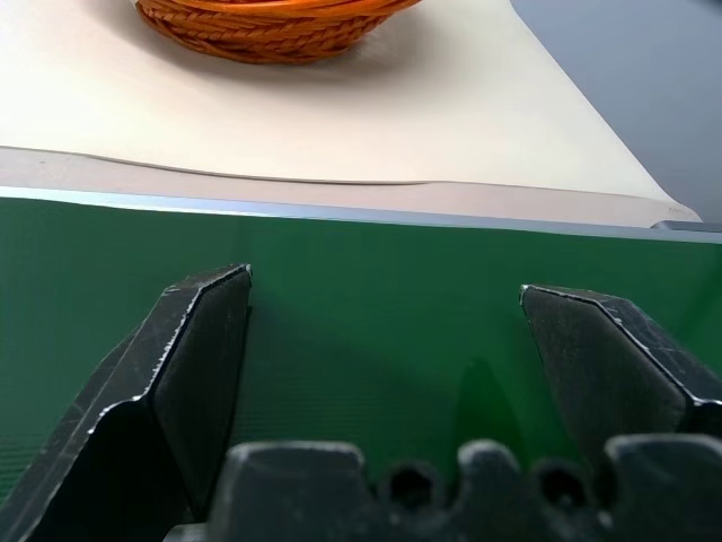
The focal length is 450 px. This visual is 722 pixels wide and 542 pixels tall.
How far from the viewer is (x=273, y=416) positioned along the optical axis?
0.097 metres

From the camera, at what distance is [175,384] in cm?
6.1

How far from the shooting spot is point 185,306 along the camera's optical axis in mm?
69

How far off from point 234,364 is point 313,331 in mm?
25

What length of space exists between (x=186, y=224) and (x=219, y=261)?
0.042ft

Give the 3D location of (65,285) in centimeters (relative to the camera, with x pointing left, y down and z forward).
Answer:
(6.6, 0.3, 10.2)

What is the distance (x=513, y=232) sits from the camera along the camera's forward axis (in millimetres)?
123

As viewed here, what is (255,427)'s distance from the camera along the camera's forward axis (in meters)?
0.095

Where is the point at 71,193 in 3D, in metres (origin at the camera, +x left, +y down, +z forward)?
(0.067, -0.018, 0.105)

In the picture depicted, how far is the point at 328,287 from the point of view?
11.0cm

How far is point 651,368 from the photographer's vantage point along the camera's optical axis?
6.3 cm

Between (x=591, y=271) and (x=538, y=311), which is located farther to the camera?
(x=591, y=271)

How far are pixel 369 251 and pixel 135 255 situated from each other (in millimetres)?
55

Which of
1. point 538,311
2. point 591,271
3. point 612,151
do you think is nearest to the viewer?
point 538,311

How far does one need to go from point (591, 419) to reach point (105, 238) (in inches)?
4.19

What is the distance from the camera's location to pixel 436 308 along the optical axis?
0.368 ft

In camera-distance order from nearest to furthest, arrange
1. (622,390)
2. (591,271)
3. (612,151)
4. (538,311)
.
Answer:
(622,390) → (538,311) → (591,271) → (612,151)

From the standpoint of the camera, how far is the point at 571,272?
0.392 ft

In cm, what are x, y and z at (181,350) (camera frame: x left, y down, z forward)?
(2.4, 1.1, 6.3)

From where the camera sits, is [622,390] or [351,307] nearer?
[622,390]

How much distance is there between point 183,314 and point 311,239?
51 millimetres

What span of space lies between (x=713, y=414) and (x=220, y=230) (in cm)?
9.7

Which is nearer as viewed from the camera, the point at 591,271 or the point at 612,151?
the point at 591,271
